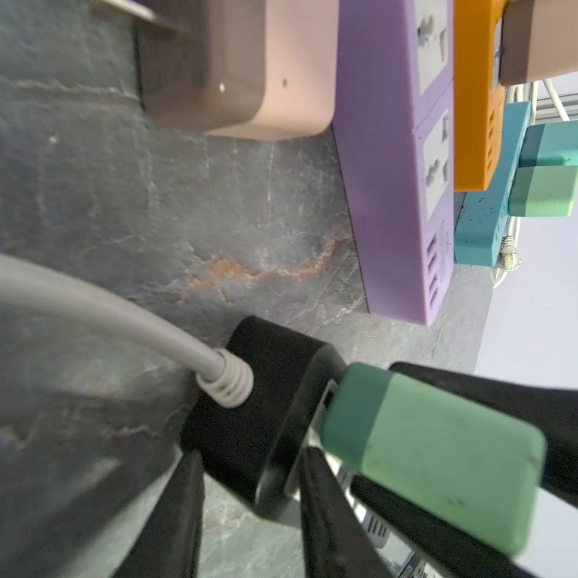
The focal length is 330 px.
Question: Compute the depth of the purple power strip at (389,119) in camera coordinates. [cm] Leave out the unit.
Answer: 11.9

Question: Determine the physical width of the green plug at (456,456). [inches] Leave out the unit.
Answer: 1.0

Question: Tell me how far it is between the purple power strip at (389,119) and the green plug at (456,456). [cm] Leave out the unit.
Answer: 10.3

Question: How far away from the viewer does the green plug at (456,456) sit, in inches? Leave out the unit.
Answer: 2.9

